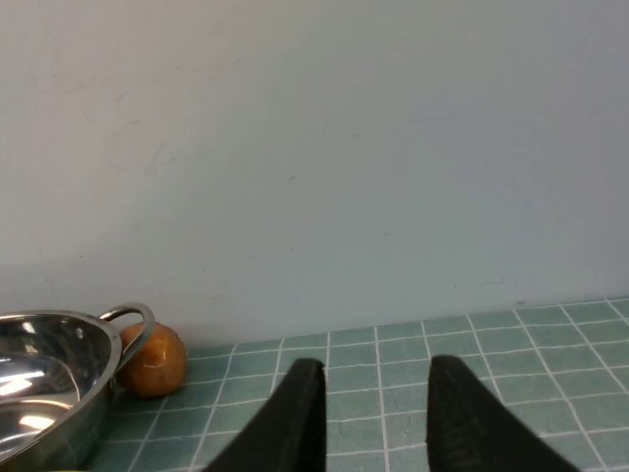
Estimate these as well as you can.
- the point at (279, 453) vs the brown-orange round fruit at pixel (152, 360) farther: the brown-orange round fruit at pixel (152, 360)
- camera-to-pot at pixel (2, 387) distance: 56 cm
- depth reading for the point at (414, 450): 43 cm
- the point at (265, 201) distance from lens: 57 cm
- proximity winner the point at (506, 35) vs the point at (531, 275): the point at (506, 35)
